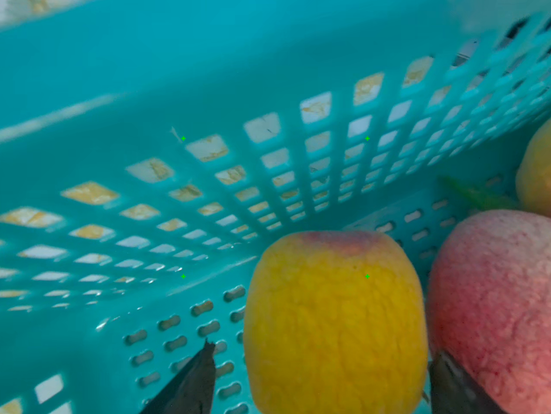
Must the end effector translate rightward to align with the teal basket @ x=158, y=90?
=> no
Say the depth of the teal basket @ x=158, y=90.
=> 0.043 metres
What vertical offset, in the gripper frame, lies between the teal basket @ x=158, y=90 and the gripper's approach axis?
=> up by 0.082 metres
